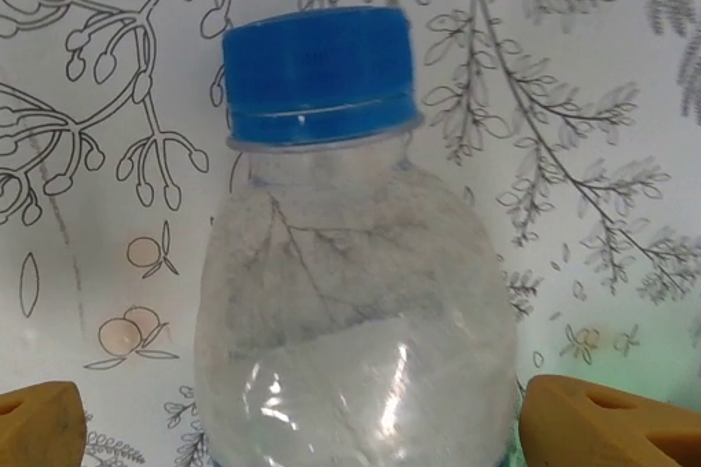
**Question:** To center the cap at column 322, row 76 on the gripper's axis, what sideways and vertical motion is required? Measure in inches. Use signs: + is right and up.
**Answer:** [0.1, 2.2]

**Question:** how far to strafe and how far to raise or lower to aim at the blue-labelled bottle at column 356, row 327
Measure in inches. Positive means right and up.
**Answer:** [0.3, 0.8]

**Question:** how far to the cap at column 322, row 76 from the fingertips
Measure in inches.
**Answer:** 2.2

